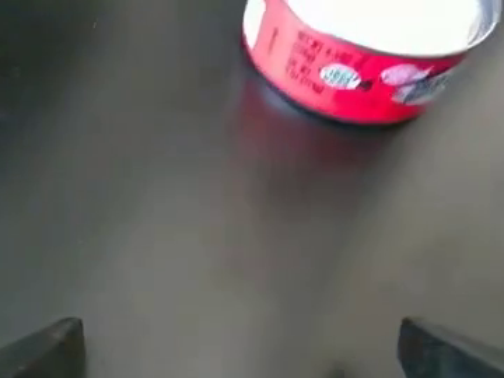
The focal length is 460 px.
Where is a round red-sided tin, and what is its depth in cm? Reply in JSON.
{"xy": [368, 86], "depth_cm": 15.1}
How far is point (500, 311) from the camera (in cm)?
14.2
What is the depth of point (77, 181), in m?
0.140
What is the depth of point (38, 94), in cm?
15.4
